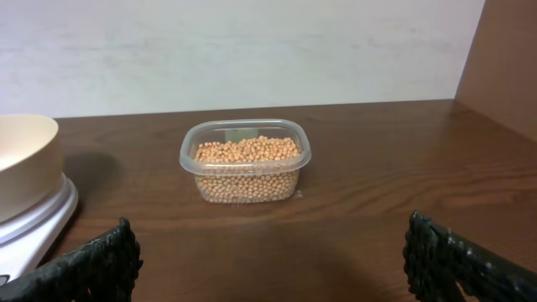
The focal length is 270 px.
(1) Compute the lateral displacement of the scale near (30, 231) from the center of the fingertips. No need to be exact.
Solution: 0.25 m left
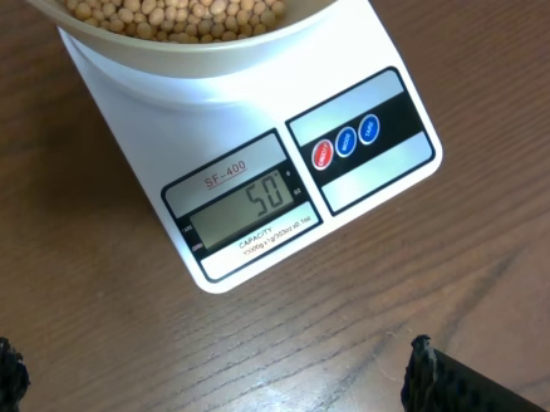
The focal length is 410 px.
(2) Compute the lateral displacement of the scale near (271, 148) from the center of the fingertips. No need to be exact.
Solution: 0.03 m right
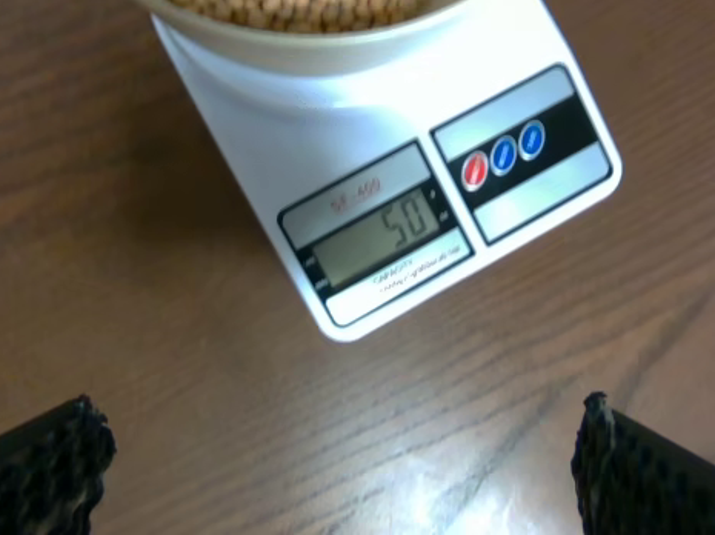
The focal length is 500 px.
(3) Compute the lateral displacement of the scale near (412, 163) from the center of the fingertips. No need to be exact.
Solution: 0.03 m right
